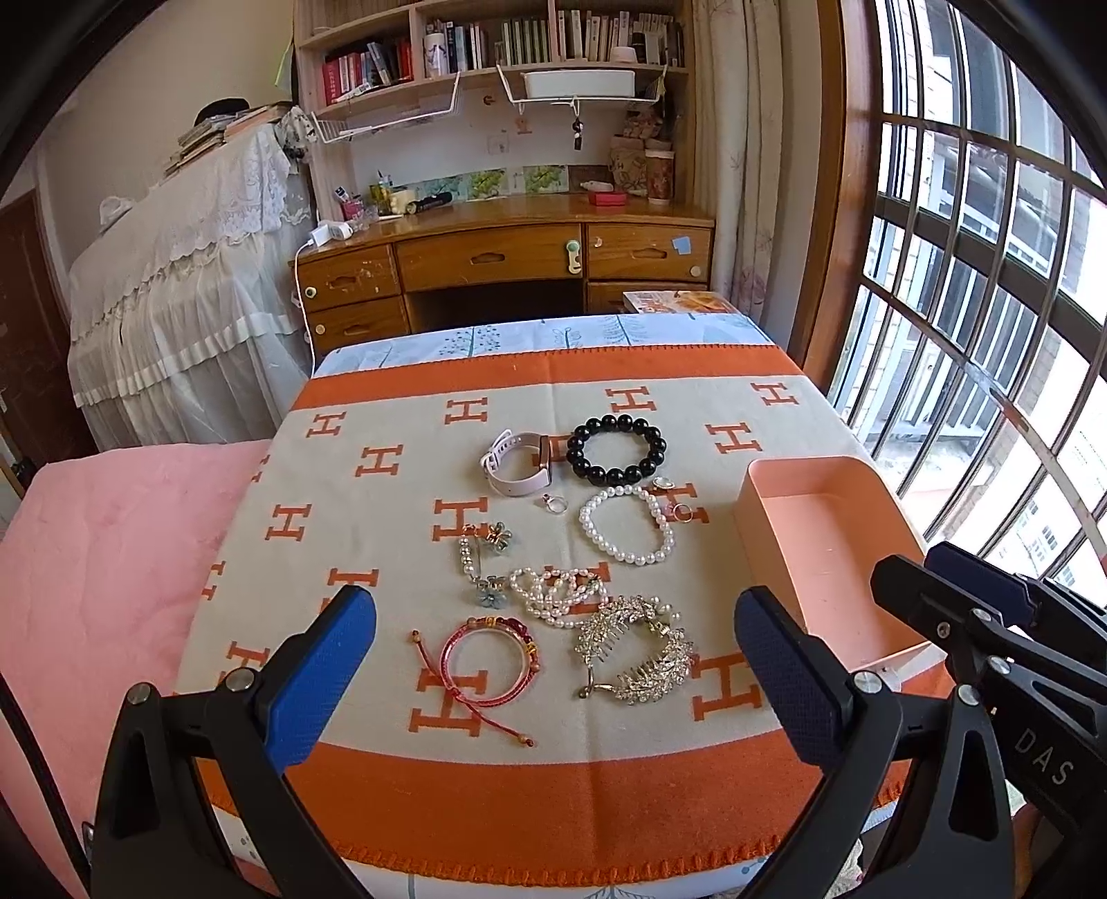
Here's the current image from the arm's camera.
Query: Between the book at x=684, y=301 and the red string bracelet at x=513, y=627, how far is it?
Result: Roughly 0.850m in a straight line.
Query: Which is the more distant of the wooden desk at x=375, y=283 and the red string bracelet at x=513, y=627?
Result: The wooden desk is further.
